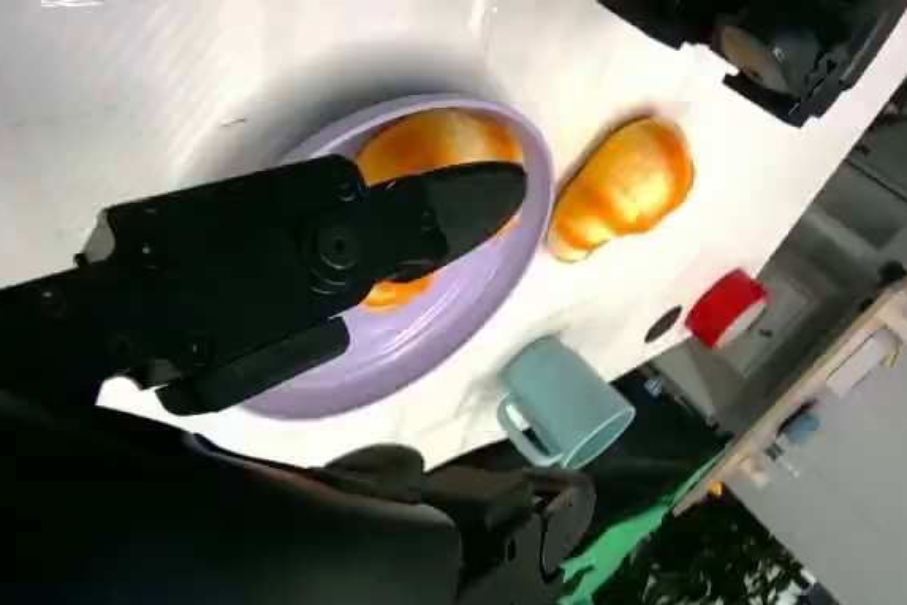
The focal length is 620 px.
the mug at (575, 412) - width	0.116 meters
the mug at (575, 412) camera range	0.513 meters
